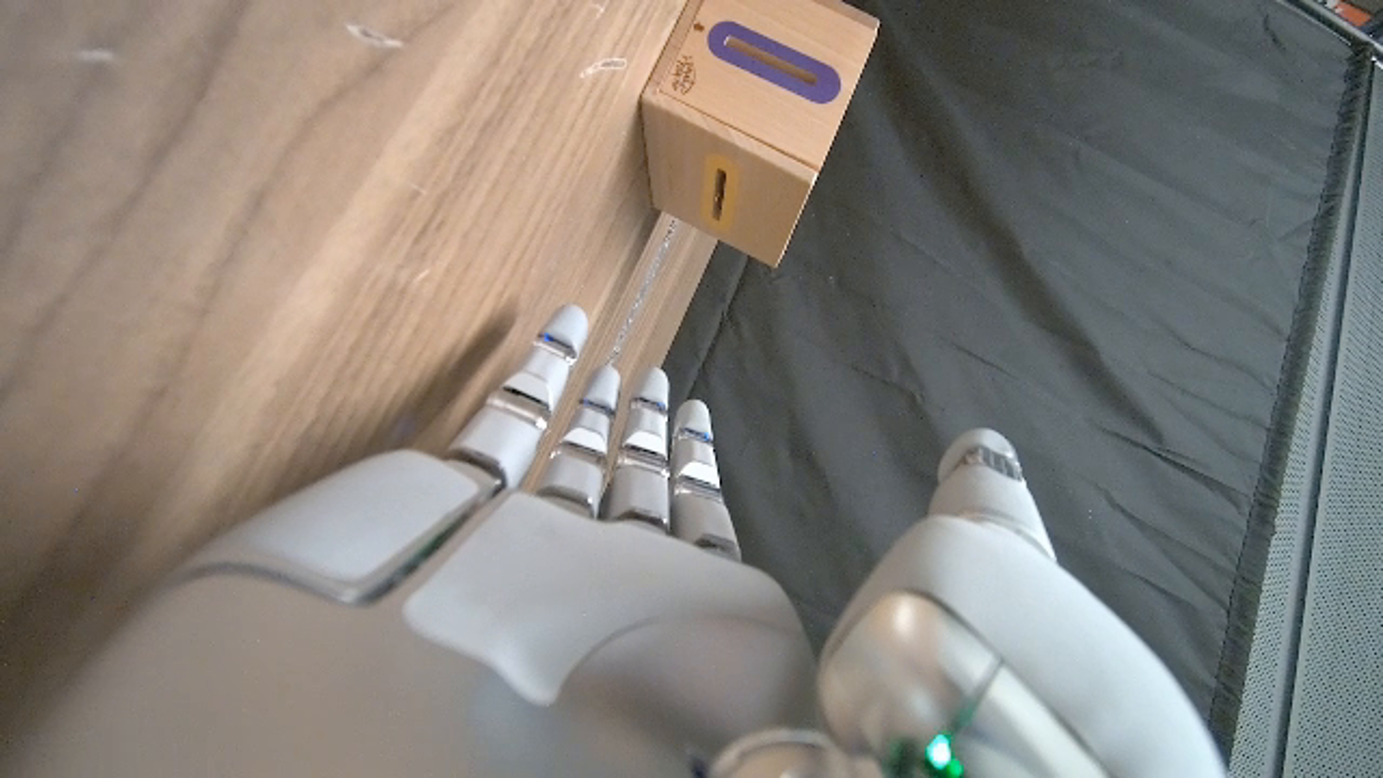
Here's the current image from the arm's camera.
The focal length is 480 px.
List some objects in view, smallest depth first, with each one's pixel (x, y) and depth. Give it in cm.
wooden box: [744, 104], 22.3 cm
black fabric sheet: [1079, 232], 72.7 cm

